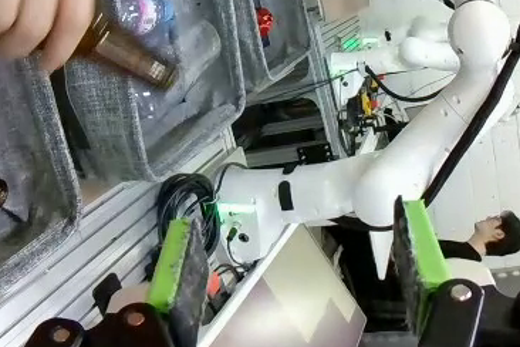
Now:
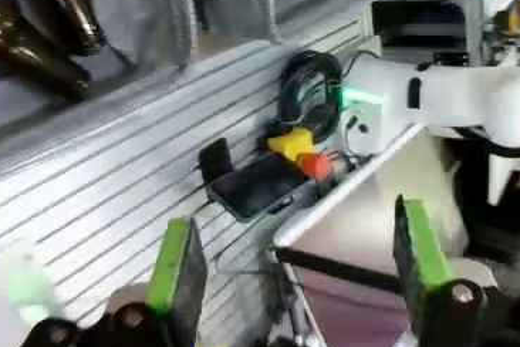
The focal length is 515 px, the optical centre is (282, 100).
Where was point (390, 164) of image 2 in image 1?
[275, 264]
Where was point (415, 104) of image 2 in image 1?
[288, 206]
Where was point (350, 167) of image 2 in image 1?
[238, 276]
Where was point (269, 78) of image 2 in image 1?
[146, 207]
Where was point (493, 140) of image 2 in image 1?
[367, 222]
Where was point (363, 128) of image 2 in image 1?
[243, 238]
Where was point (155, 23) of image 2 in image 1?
[39, 181]
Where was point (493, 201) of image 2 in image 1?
[381, 275]
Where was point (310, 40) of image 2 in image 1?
[177, 164]
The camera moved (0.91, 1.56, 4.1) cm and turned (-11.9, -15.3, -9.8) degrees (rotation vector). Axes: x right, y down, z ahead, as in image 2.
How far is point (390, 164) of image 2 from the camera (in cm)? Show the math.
In image 1: (275, 264)
Lens distortion: too large to triangulate
Estimated depth ≈ 107.7 cm
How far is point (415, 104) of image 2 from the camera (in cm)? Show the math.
In image 1: (288, 206)
Lens distortion: small
Without the rotation = (288, 206) rotated by (11.9, 15.3, 9.8) degrees = (418, 111)
Disparity in y = 111 - 104 = 7 px, too small to triangulate
Estimated depth ≈ 90.7 cm
